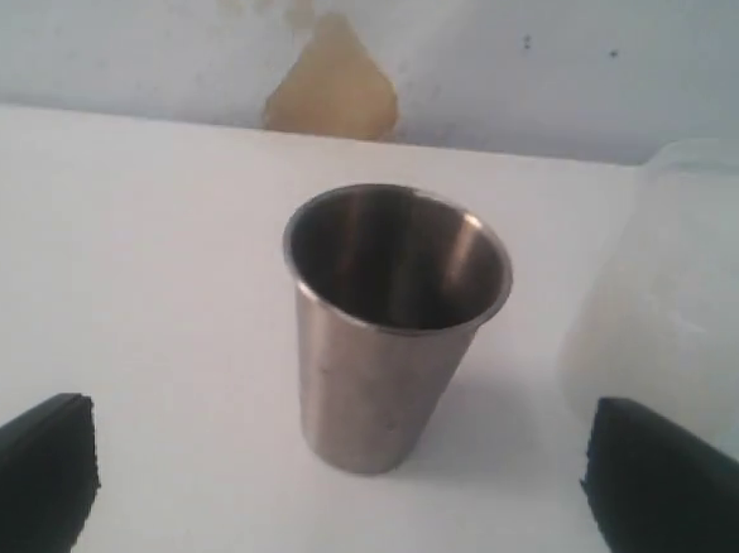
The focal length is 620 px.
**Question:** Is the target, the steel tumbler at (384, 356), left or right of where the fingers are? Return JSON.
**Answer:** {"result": "right"}

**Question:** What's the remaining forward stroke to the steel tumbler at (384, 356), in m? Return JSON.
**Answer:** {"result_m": 0.089}

